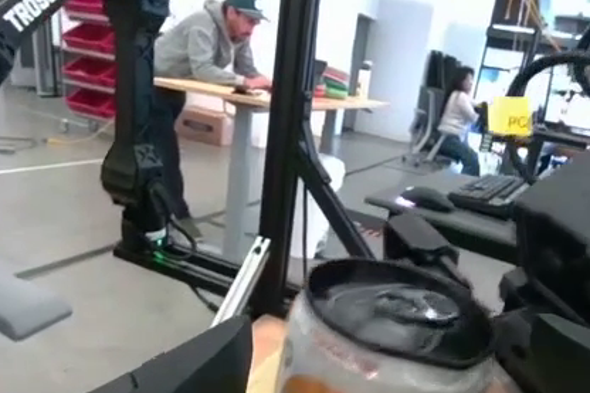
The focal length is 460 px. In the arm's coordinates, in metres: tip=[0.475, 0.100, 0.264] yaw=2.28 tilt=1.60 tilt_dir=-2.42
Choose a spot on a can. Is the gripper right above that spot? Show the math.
Can: pixel (387, 353)
Going straight down, the gripper lands at: (398, 330)
Error right in the image ≈ -0.002 m
Error up in the image ≈ -0.008 m
Image right, in the arm's axes = (cos(yaw), sin(yaw)) = (cos(2.28), sin(2.28)) = (-0.651, 0.759)
Image up, in the arm's axes = (-sin(yaw), cos(yaw)) = (-0.759, -0.651)
Move = error right × image right + error up × image up = -0.002 × (-0.651, 0.759) + (-0.008) × (-0.759, -0.651) = (0.007, 0.004) m
Goal = tip + move = (0.475, 0.100) + (0.007, 0.004) = (0.482, 0.104) m
Length of the move = √(0.007² + 0.004²) = 0.008 m
Lined up (within 0.02 m)? 0.008 < 0.02, so yes
